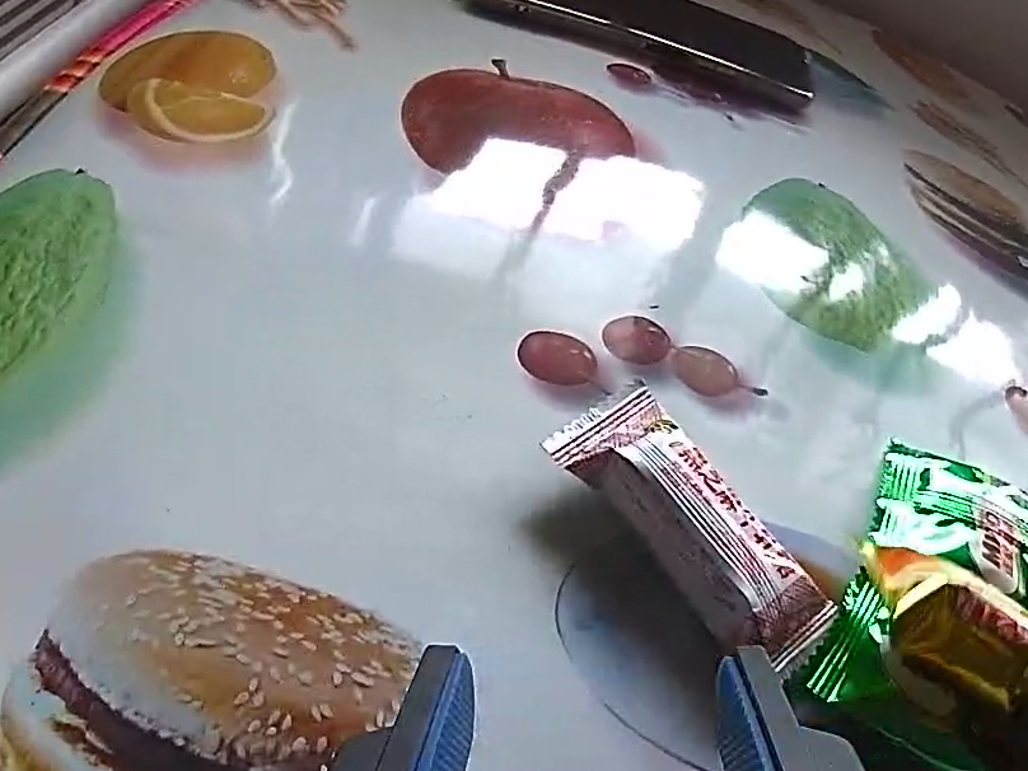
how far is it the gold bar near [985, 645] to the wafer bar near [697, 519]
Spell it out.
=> Three inches
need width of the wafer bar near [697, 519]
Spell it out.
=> One inch
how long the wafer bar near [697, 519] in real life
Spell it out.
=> Three inches
